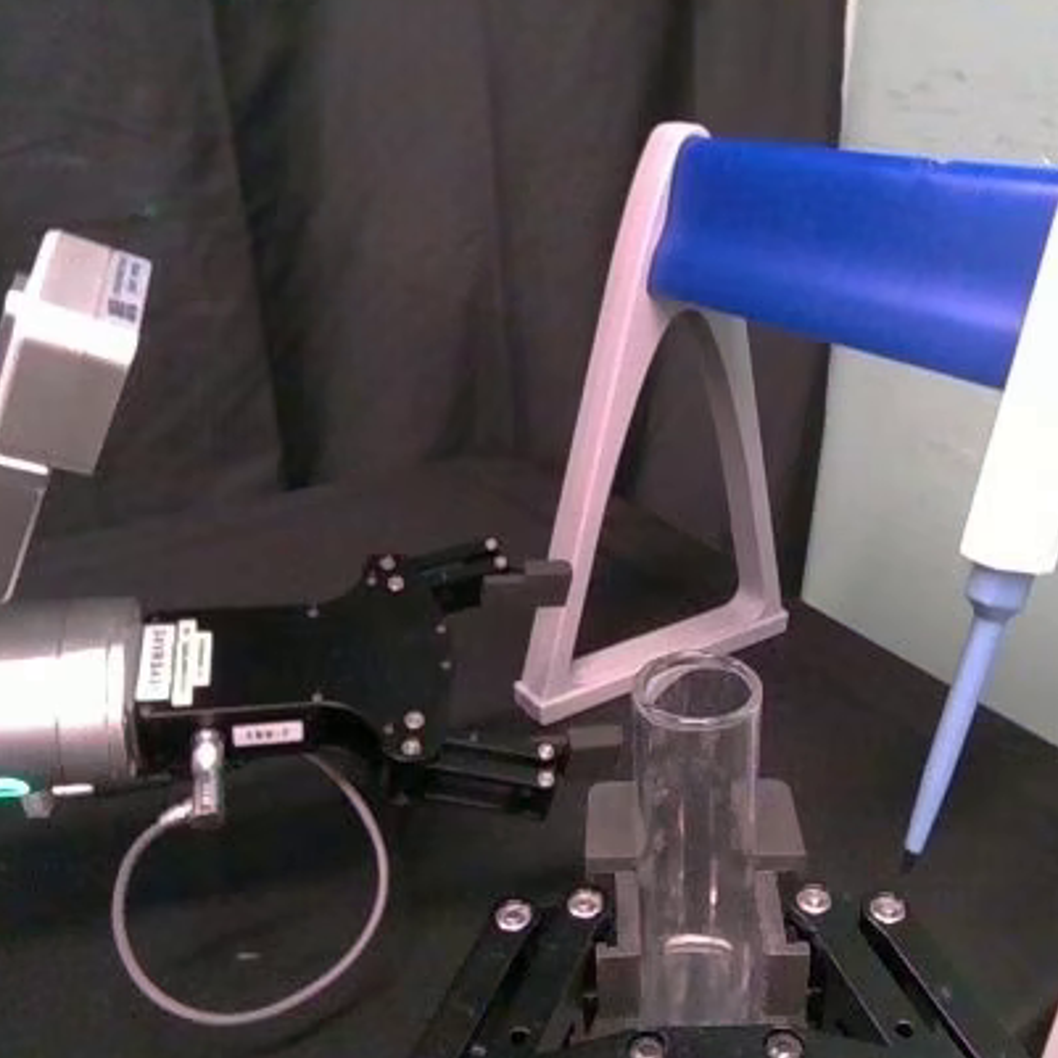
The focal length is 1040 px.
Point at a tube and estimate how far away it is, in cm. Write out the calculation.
Pixel: (695, 700)
Opposite edges: (642, 839), (753, 839)
Size in pixels = 753 - 642 = 111 px
Actual size ≈ 1.5 cm
Distance = focal length × actual size / size in pixels = 1040 × 1.5 / 111 = 14.1 cm
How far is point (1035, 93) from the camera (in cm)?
73.2
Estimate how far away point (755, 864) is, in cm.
14.1
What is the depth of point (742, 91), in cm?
82.0
